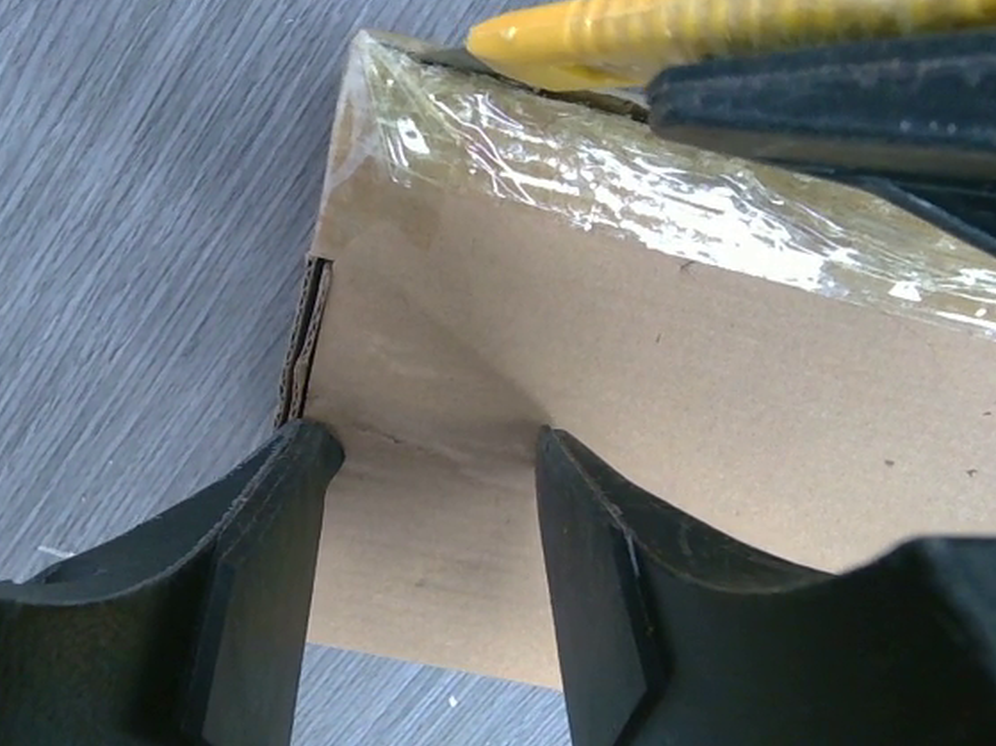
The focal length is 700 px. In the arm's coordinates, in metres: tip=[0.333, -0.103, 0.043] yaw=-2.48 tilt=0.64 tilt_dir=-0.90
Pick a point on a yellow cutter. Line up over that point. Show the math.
Yellow cutter: pixel (622, 22)
Where the gripper would land: (429, 440)
Offset right in the picture ≈ 0.026 m
Offset up in the picture ≈ 0.074 m
Picture right, in the arm's axes = (cos(yaw), sin(yaw)) = (cos(-2.48), sin(-2.48)) = (-0.789, -0.614)
Picture up, in the arm's axes = (-sin(yaw), cos(yaw)) = (0.614, -0.789)
Move = offset right × picture right + offset up × picture up = 0.026 × (-0.789, -0.614) + 0.074 × (0.614, -0.789) = (0.025, -0.074) m
New position = tip + move = (0.333, -0.103) + (0.025, -0.074) = (0.358, -0.177) m
Length of the move = √(0.025² + (-0.074)²) = 0.078 m
Lined up before moving (within 0.02 m)? 0.078 ≥ 0.02, so no
